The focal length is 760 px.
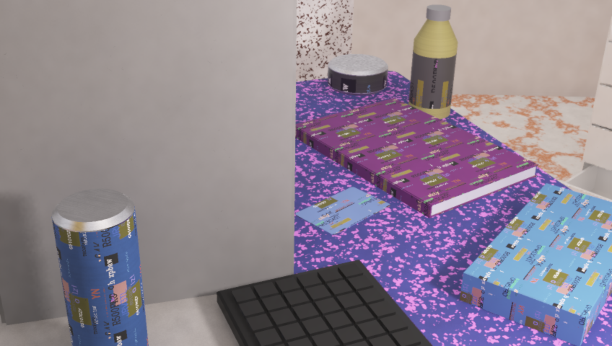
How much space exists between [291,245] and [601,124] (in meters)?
1.974

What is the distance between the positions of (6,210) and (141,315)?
0.127 m

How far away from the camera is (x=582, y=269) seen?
0.623 meters

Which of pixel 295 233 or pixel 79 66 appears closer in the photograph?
pixel 79 66

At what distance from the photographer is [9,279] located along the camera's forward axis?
576 mm

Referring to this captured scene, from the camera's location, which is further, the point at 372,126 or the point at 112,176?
the point at 372,126

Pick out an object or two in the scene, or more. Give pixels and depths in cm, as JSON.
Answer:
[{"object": "bottle", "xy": [434, 63], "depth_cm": 94.3}, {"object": "can", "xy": [357, 74], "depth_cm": 103.2}, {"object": "book", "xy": [415, 156], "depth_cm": 84.5}, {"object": "card", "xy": [342, 210], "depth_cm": 76.1}]

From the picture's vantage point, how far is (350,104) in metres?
1.021

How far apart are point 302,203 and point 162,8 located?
1.018ft

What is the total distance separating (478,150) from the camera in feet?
2.827

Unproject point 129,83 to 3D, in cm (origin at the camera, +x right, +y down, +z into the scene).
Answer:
(-12.4, -6.3, 53.3)

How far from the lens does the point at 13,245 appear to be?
564mm

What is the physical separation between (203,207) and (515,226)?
0.286m

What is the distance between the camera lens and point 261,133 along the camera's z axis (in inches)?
22.78

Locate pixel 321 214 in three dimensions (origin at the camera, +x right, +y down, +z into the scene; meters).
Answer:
(0.015, 0.041, 0.754)

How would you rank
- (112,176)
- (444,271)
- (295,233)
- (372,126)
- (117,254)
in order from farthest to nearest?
(372,126) → (295,233) → (444,271) → (112,176) → (117,254)

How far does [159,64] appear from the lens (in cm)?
53.3

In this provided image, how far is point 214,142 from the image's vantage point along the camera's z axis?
0.571 meters
